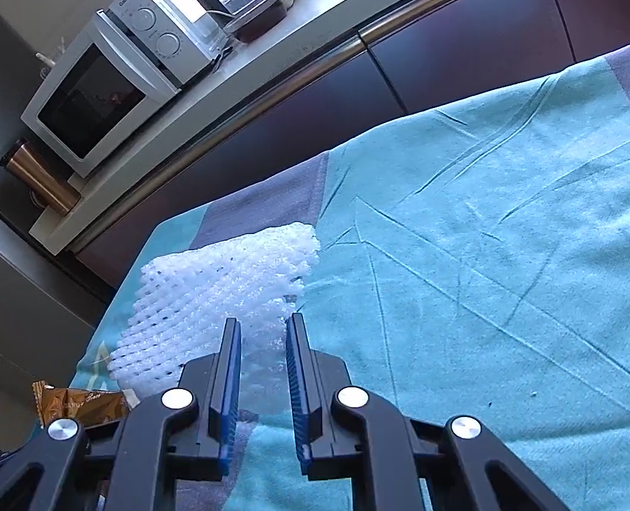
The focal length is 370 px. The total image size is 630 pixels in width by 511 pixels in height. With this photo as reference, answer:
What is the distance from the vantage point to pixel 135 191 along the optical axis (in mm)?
600

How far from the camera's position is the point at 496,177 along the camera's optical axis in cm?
20.8

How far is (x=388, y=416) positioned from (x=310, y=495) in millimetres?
113

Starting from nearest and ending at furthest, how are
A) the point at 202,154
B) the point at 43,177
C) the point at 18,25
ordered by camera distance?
the point at 202,154 < the point at 43,177 < the point at 18,25

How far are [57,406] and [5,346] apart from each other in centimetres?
100.5

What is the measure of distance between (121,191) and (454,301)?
0.60 metres

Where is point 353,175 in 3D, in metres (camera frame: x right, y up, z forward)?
(0.031, 0.062, 0.287)

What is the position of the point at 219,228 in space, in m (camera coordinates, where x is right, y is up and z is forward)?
(-0.097, 0.028, 0.371)

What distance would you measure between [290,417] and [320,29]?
46.9cm

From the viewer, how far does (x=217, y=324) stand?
139 mm

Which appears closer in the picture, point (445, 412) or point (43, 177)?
point (445, 412)

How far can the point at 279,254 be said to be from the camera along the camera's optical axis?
131 millimetres

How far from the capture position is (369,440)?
2.57 inches

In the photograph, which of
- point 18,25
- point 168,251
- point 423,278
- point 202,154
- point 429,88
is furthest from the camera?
point 18,25

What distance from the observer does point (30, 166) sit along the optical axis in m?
0.60

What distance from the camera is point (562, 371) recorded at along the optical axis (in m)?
0.12

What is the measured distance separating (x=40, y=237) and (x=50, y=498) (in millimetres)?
829

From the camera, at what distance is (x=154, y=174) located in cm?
58.0

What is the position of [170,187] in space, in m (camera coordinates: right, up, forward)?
(-0.246, 0.117, 0.594)

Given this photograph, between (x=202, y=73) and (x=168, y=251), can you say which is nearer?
(x=168, y=251)

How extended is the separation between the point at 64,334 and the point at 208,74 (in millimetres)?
701

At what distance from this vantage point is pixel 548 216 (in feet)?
0.56
